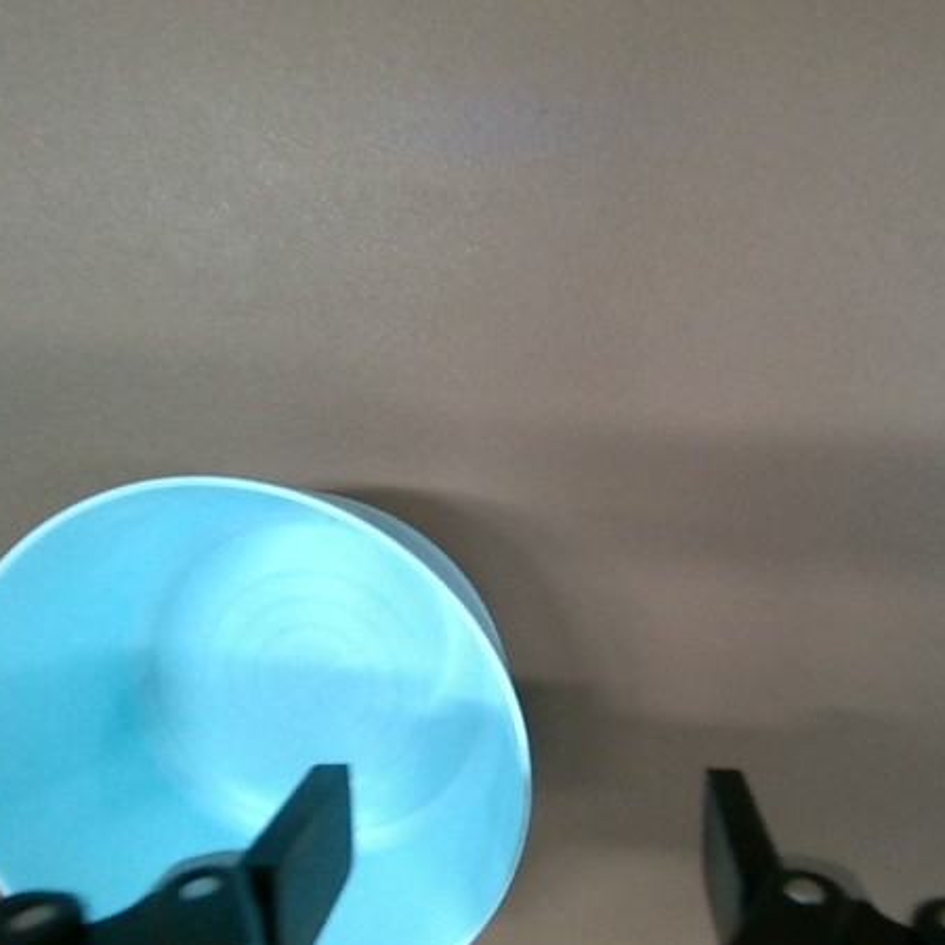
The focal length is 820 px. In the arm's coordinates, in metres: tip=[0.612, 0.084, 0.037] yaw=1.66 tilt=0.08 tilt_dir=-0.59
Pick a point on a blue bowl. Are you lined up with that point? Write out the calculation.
Blue bowl: at (196, 639)
Spot straight below the gripper: (533, 803)
Offset right in the image ≈ -0.083 m
Offset up in the image ≈ 0.024 m
Image right, in the arm's axes = (cos(yaw), sin(yaw)) = (cos(1.66), sin(1.66)) = (-0.089, 0.996)
Image up, in the arm's axes = (-sin(yaw), cos(yaw)) = (-0.996, -0.089)
Move = offset right · image right + offset up · image up = -0.083 · (-0.089, 0.996) + 0.024 · (-0.996, -0.089) = (-0.017, -0.085) m
Goal = tip + move = (0.612, 0.084) + (-0.017, -0.085) = (0.595, -0.001) m
Distance to move = √((-0.017)² + (-0.085)²) = 0.087 m
Lined up (within 0.02 m)? 0.087 ≥ 0.02, so no
